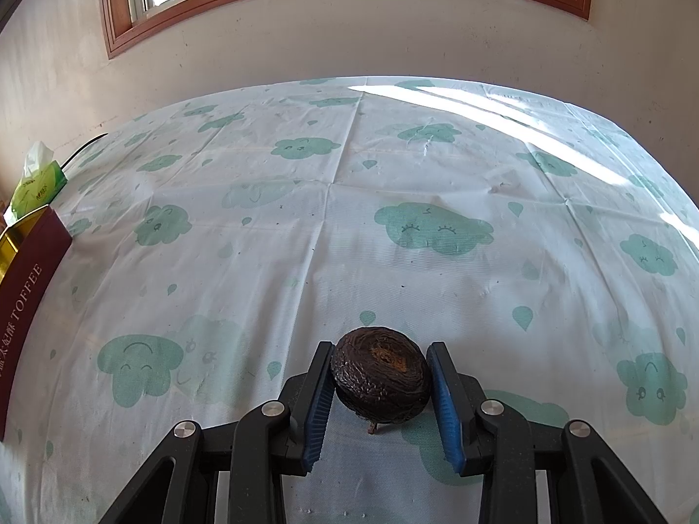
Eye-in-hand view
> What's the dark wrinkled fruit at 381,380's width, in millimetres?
34 millimetres
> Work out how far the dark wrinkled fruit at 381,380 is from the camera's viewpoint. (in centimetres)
9.4 centimetres
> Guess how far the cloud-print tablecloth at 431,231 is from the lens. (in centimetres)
17.6 centimetres
